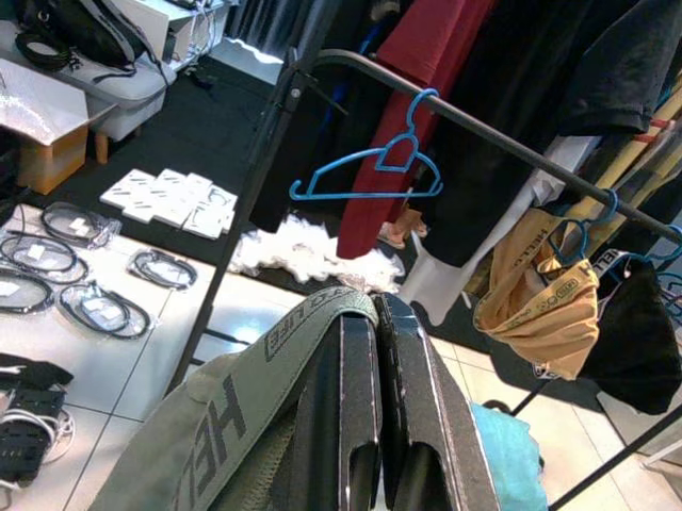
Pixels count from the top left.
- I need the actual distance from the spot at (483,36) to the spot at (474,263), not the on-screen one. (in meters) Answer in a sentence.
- The straight-line distance between the spot at (483,36) and the spot at (474,263) is 0.413 meters.
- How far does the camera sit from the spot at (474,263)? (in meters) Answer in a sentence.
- In this image, the depth of the spot at (474,263) is roughly 0.868 meters.
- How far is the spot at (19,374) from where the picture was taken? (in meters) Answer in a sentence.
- From the viewpoint of this photo, the spot at (19,374) is 0.835 meters away.
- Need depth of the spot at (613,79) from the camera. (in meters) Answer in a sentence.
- From the lens, the spot at (613,79) is about 0.648 meters away.
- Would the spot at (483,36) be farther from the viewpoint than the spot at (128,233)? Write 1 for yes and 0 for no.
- 0
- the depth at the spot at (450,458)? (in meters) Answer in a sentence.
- From the viewpoint of this photo, the spot at (450,458) is 0.064 meters away.
